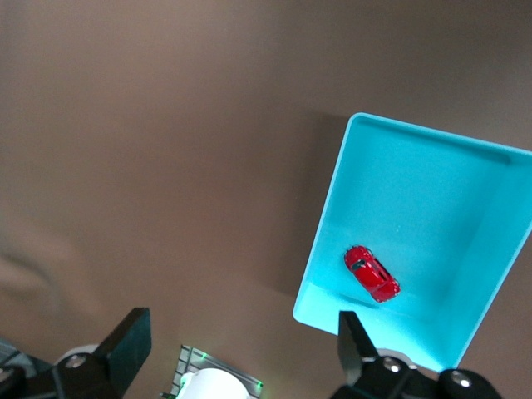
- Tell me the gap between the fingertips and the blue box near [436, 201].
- approximately 40.8 cm
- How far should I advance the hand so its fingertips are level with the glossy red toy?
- approximately 31.4 cm
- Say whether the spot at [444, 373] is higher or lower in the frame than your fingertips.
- lower
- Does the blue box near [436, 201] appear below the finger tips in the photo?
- no
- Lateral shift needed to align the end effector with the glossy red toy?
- right 16.6 cm
